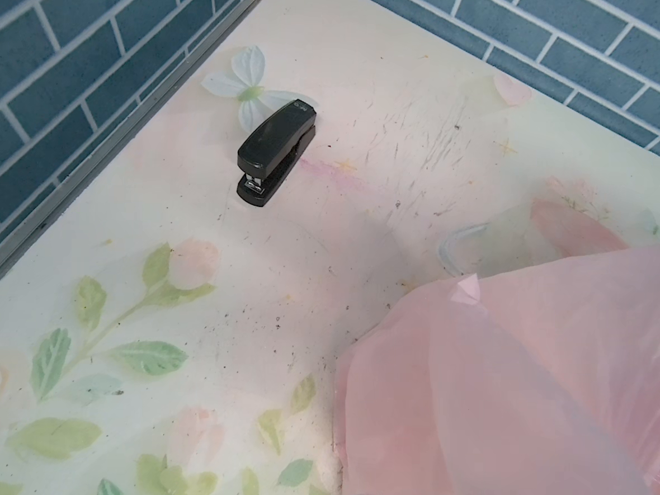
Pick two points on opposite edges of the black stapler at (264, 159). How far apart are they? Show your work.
True size ≈ 10.7 cm
Edge pixels: (239, 195), (305, 103)
Apparent size = √((305 − 239)² + (195 − 103)²) = 113 px
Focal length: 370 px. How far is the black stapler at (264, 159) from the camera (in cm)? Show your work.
Distance = focal length × true size ÷ apparent size = 370 × 10.7 ÷ 113 = 35.0 cm
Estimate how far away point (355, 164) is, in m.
0.392
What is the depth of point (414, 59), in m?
0.471
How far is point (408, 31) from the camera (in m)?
0.487
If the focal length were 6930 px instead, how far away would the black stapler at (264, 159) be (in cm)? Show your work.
Distance = focal length × true size ÷ apparent size = 6930 × 10.7 ÷ 113 = 656.2 cm
